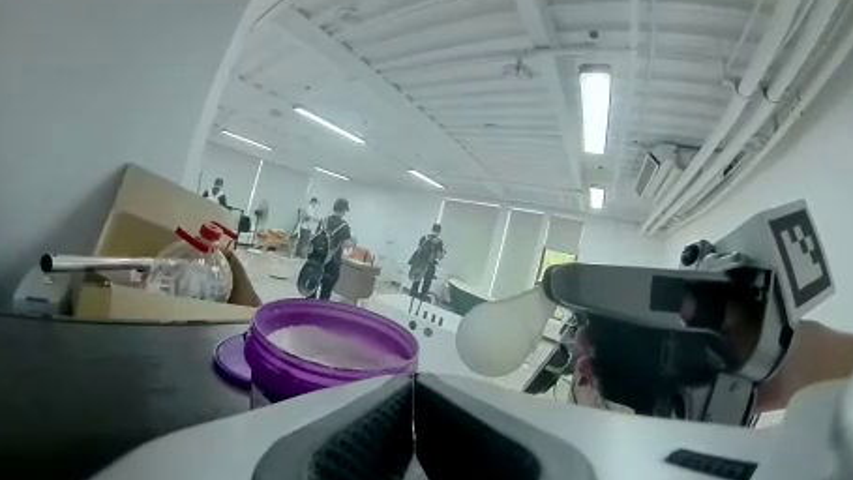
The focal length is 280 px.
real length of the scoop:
66 millimetres
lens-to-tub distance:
319 millimetres
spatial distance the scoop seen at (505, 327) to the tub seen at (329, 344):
228 millimetres
